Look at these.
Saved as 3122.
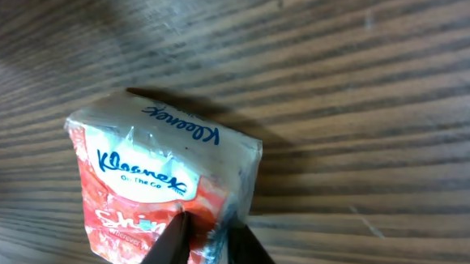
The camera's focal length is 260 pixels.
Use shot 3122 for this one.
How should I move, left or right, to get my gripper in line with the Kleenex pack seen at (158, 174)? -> left
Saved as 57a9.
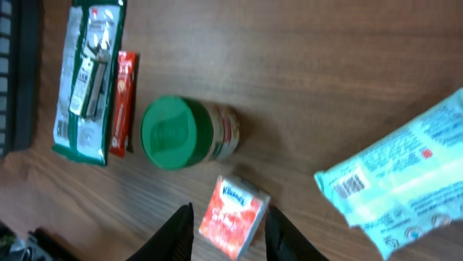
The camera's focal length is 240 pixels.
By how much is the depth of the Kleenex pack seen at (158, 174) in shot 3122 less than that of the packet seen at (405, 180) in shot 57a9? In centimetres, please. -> 9.1 centimeters
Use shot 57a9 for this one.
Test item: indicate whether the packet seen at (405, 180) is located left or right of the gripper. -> right
